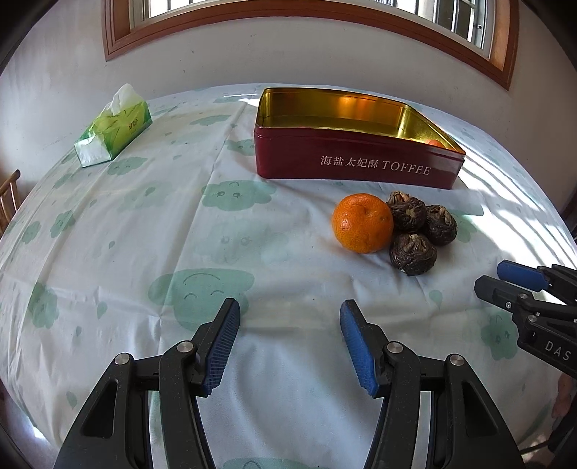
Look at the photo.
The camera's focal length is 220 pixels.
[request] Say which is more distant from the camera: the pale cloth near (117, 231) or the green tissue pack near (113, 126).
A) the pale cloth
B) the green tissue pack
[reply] B
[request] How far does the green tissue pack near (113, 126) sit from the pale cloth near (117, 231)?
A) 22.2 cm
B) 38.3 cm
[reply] A
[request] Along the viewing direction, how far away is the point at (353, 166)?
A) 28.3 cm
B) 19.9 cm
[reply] B
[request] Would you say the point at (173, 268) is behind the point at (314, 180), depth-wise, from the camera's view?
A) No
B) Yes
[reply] A
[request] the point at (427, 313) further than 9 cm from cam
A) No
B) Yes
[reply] B
